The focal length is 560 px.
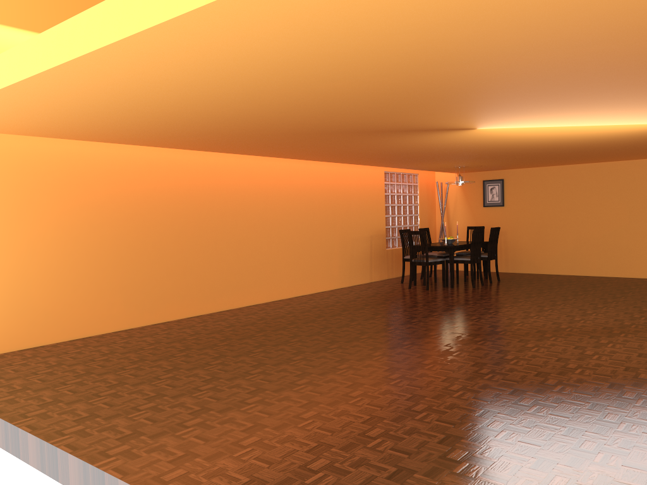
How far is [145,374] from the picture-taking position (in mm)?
3804

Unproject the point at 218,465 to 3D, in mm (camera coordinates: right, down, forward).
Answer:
(-444, 940, 2366)

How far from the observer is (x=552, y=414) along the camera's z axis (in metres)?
2.83

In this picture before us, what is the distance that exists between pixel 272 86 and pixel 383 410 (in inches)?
70.7

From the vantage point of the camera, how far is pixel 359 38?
215 centimetres

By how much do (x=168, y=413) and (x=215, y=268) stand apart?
3303 mm

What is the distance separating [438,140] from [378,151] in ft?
2.94

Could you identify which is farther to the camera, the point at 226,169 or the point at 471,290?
the point at 471,290

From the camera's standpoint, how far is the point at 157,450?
2533 mm

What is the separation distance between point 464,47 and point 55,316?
163 inches

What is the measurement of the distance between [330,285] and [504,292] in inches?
91.1

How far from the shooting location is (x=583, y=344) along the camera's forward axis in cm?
427

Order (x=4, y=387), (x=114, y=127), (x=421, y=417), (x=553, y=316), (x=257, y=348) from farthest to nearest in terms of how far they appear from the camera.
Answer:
(x=553, y=316) > (x=257, y=348) > (x=114, y=127) > (x=4, y=387) > (x=421, y=417)

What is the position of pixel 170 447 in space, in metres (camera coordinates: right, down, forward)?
(-0.70, 0.94, 2.56)

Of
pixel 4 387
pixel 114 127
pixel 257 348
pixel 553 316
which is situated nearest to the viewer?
pixel 4 387

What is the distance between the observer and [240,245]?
21.4ft

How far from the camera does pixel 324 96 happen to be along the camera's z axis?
3187 millimetres

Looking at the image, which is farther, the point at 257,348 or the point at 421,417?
the point at 257,348

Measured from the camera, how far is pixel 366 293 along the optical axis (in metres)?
7.40

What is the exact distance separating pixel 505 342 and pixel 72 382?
316cm

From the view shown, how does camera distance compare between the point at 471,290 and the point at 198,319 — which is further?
the point at 471,290

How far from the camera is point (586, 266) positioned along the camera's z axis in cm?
858

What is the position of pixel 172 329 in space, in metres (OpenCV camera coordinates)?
(-1.44, 0.83, 5.34)
